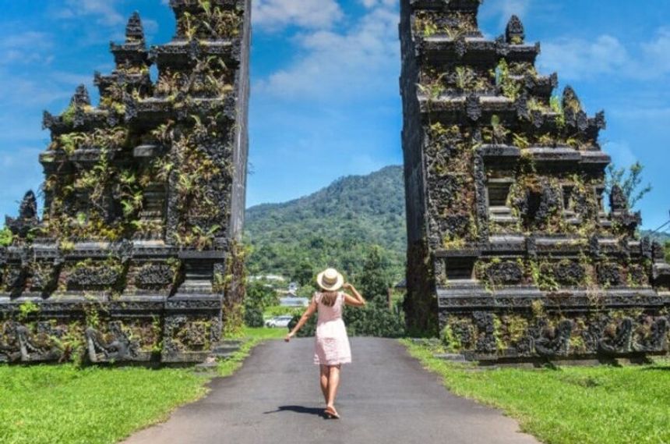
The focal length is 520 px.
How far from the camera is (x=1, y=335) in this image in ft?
43.1

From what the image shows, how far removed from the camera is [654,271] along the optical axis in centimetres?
1488

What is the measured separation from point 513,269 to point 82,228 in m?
12.1

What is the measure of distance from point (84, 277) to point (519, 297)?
11.4 m

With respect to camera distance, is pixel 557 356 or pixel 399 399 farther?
pixel 557 356

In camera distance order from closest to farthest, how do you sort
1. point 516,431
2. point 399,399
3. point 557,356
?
point 516,431, point 399,399, point 557,356

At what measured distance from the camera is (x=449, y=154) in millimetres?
14461

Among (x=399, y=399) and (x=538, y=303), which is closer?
(x=399, y=399)

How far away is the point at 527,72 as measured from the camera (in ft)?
70.2

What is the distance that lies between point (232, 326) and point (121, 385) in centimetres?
443

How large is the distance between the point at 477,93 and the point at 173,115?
29.0 feet

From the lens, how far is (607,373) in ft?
37.6

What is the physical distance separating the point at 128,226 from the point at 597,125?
655 inches

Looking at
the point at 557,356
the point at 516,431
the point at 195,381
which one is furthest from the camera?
the point at 557,356

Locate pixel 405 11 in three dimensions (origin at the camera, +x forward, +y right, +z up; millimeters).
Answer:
(17391, 2362, 7048)

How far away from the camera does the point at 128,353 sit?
40.5 feet

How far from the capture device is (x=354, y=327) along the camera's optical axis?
4438cm

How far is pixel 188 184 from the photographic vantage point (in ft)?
45.3

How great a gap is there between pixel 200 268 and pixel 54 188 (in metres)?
6.72

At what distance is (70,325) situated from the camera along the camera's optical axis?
13250 millimetres

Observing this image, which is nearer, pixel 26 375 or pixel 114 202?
pixel 26 375

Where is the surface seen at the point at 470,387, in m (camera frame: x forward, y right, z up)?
(9.01, 2.35, -2.87)

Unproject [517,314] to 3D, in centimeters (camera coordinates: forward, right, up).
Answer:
(1340, 472, -237)
